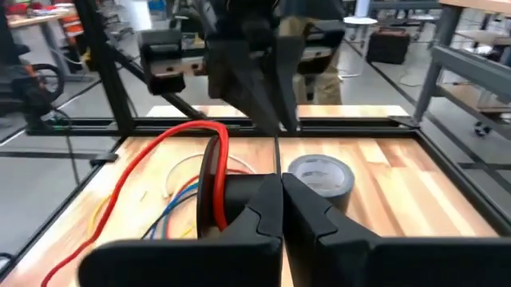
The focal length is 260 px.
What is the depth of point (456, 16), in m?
1.553
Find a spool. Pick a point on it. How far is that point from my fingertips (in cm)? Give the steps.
Where the fingertips would meet: at (279, 185), depth ~ 10.9 cm
Spool: at (322, 171), depth ~ 45.6 cm
Forward = object depth - fingertip depth = 45.6 - 10.9 = 34.7 cm
Right of the fingertips ~ 10.8 cm
Down from the fingertips ~ 3.6 cm
Straight-line distance = sqrt(forward**2 + right**2 + down**2) = sqrt(34.7**2 + 10.8**2 + 3.6**2) = 36.5 cm
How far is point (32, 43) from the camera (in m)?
3.062
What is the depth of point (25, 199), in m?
1.580
